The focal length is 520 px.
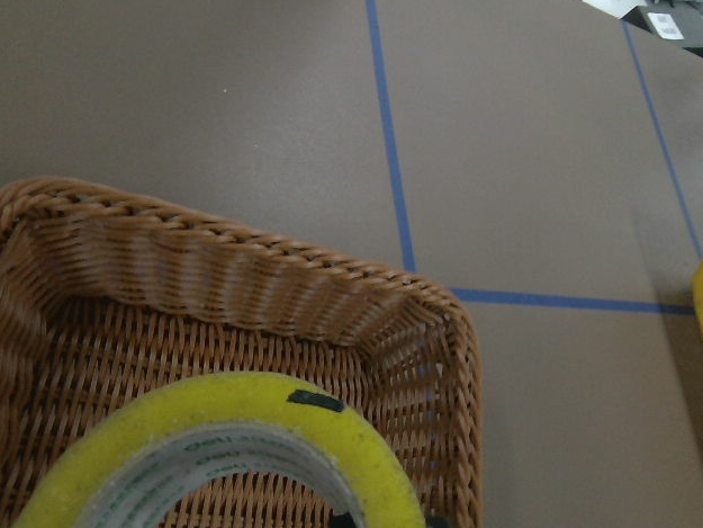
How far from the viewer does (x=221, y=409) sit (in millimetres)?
121

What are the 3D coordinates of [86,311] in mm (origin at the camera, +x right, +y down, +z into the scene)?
(-132, 24, 260)

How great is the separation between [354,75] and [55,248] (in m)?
0.271

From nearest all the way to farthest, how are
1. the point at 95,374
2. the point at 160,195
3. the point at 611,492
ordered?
the point at 95,374, the point at 160,195, the point at 611,492

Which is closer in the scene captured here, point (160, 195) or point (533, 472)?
point (160, 195)

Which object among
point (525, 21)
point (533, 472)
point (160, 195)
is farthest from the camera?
point (525, 21)

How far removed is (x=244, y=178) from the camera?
339 mm

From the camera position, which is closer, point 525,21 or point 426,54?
point 426,54

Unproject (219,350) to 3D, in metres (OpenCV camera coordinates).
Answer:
(-0.071, 0.047, 0.283)

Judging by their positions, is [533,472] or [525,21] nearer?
[533,472]

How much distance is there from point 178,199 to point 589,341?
0.347 meters

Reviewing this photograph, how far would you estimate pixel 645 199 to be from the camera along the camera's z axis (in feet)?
1.835

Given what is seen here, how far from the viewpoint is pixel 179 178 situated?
0.318 m

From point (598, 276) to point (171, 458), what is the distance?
44.8 cm

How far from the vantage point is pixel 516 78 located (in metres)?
0.522

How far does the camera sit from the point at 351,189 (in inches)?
14.82

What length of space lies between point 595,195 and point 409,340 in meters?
0.321

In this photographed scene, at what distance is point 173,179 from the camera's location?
0.316 m

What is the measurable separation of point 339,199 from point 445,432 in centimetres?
17.5

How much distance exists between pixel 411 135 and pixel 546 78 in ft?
0.719

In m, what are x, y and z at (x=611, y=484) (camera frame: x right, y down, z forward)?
(0.199, 0.169, 0.397)

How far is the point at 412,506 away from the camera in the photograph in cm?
11.9

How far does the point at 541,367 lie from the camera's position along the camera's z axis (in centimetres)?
40.5
